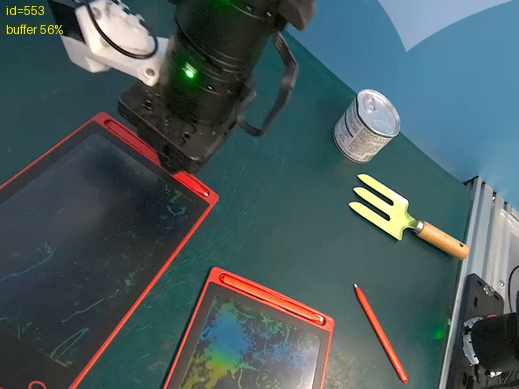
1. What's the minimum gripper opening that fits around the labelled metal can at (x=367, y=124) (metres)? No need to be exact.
~0.09 metres
